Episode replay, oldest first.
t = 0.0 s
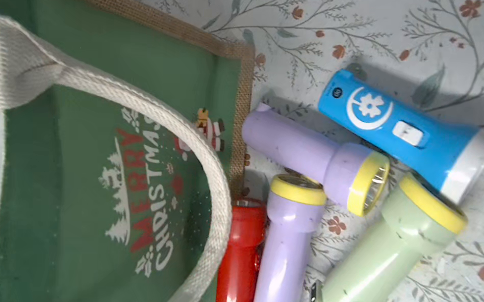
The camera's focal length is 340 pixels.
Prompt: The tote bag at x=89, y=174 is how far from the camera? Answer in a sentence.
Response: Relative to the camera, the tote bag at x=89, y=174 sits at a depth of 185 millimetres.

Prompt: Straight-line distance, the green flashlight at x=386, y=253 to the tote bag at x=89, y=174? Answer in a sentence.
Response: The real-world distance between the green flashlight at x=386, y=253 and the tote bag at x=89, y=174 is approximately 188 millimetres.

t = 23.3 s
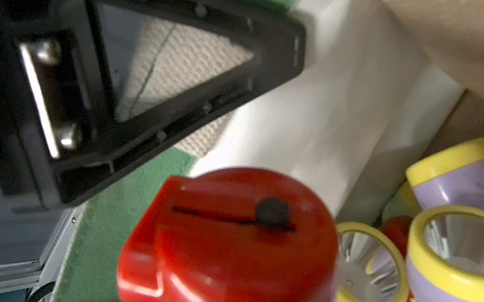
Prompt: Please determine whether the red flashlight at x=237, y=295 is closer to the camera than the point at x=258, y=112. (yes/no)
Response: yes

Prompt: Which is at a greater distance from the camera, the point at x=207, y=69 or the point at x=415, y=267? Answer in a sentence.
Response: Between the point at x=207, y=69 and the point at x=415, y=267, the greater distance from the camera belongs to the point at x=415, y=267.

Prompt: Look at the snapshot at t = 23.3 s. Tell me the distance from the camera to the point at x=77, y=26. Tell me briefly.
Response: The point at x=77, y=26 is at a depth of 78 millimetres.

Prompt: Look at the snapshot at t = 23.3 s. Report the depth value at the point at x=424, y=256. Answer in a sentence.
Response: Looking through the camera, the point at x=424, y=256 is about 148 millimetres away.

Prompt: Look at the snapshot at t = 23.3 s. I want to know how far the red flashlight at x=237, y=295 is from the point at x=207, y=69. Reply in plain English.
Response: Straight-line distance, the red flashlight at x=237, y=295 to the point at x=207, y=69: 60 millimetres.

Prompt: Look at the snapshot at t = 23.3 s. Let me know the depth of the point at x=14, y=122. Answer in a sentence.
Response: In camera coordinates, the point at x=14, y=122 has a depth of 79 millimetres.

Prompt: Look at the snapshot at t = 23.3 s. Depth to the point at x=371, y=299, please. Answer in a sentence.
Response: The range from the camera to the point at x=371, y=299 is 172 millimetres.

